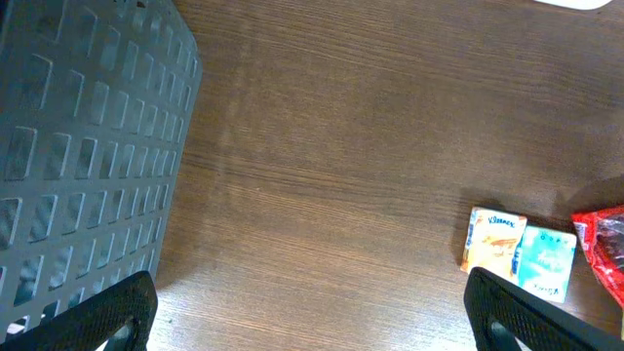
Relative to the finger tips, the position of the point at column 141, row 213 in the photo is higher.
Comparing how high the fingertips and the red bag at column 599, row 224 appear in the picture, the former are lower.
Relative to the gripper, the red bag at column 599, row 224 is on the right.
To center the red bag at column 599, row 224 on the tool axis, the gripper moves 319 mm to the right and 130 mm down.
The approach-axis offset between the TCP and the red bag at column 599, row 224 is 219 mm.
